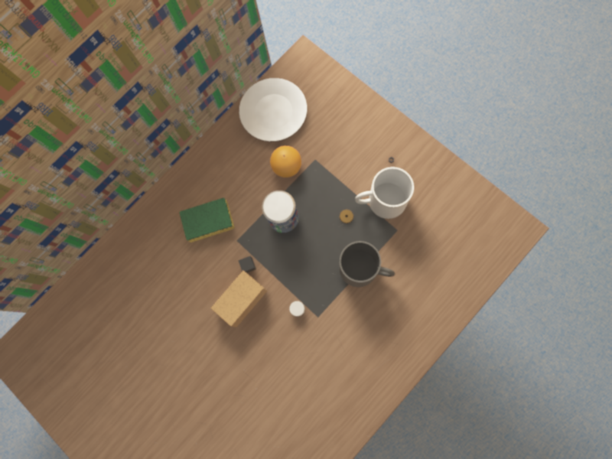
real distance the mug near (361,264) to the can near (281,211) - 0.232 meters
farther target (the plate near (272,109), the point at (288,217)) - the plate near (272,109)
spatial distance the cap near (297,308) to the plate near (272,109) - 0.507 meters
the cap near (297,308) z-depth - 1.106 meters
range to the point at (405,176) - 1.089 meters
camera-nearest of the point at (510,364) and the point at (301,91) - the point at (301,91)
